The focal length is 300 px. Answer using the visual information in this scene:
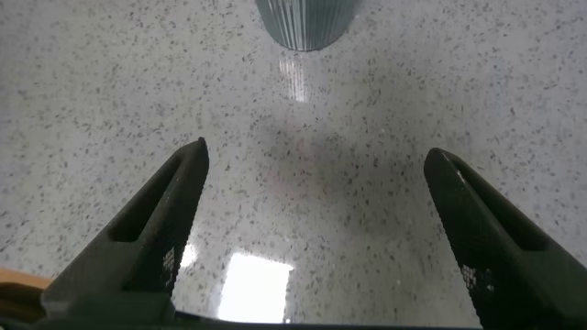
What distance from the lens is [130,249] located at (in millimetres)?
73

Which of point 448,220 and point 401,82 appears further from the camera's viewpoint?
point 401,82

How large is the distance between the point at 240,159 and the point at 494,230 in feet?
0.580

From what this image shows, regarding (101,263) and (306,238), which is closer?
(101,263)

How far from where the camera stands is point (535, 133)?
21.8 centimetres

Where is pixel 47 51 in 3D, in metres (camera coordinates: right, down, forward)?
(-0.205, -0.098, 0.247)

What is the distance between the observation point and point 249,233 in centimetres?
22.3

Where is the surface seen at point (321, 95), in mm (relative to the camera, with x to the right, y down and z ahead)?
(23, -56, 230)

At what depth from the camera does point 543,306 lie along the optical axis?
0.210 feet

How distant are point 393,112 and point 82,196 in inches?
9.91

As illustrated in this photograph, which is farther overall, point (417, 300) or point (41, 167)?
point (41, 167)

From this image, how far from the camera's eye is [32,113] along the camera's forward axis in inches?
9.54

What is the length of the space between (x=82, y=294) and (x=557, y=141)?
0.946 feet

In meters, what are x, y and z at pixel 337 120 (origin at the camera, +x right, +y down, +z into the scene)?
(0.035, -0.036, 0.227)

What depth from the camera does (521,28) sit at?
0.225 meters

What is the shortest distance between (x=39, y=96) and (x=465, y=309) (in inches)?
14.52

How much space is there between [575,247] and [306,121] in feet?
0.694

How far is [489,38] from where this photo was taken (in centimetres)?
22.6

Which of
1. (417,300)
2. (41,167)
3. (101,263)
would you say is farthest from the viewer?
(41,167)

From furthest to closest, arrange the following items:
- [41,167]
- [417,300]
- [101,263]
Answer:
[41,167], [417,300], [101,263]

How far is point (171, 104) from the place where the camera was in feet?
0.775

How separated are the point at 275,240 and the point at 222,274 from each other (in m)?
0.047

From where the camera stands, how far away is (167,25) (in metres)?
0.243
